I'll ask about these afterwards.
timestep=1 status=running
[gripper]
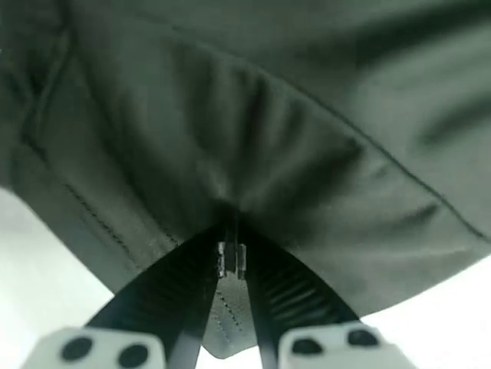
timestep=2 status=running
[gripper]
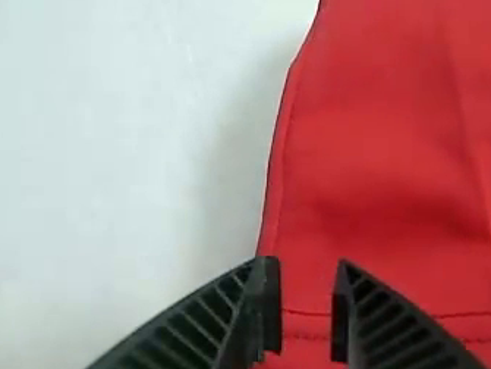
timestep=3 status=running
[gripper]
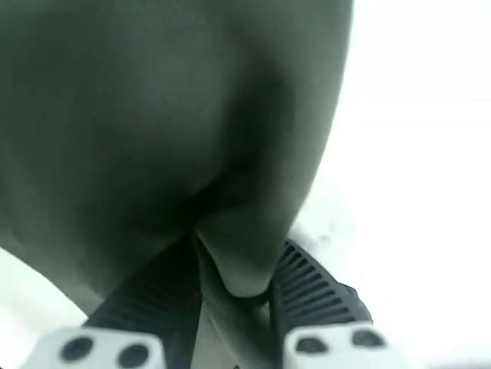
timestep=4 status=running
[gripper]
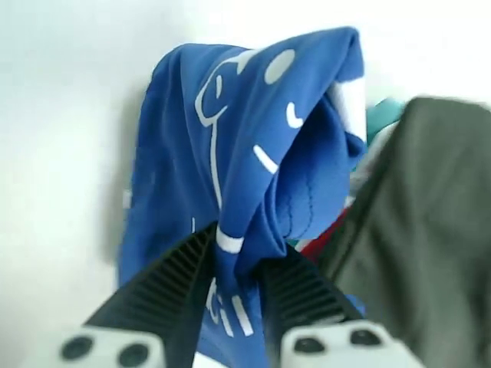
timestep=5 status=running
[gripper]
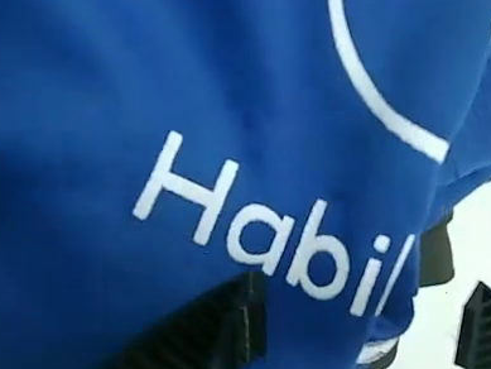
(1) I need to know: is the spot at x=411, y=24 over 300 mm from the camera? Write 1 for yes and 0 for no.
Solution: 0
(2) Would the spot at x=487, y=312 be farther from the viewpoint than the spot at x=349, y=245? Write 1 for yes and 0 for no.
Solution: 0
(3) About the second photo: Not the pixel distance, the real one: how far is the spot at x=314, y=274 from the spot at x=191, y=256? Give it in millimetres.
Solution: 76
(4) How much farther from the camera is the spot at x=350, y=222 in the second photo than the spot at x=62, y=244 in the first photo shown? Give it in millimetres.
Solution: 42
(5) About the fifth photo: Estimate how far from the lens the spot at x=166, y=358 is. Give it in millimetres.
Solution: 103
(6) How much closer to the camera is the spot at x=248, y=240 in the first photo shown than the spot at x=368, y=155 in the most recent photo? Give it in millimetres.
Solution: 23
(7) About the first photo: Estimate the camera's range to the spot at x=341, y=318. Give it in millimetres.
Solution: 86
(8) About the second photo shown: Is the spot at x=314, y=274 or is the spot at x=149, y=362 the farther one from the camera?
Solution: spot at x=314, y=274
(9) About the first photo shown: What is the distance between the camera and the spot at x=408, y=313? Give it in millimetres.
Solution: 130
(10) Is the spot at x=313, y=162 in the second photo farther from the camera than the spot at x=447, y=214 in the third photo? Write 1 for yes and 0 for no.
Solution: 1
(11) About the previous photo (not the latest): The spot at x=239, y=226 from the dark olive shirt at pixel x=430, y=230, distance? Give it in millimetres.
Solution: 129
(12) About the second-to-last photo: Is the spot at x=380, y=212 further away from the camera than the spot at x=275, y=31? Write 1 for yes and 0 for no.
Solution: 0
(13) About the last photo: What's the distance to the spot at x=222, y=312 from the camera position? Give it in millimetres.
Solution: 118
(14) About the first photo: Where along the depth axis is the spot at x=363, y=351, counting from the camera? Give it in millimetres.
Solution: 72
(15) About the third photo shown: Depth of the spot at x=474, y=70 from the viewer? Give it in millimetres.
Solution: 96
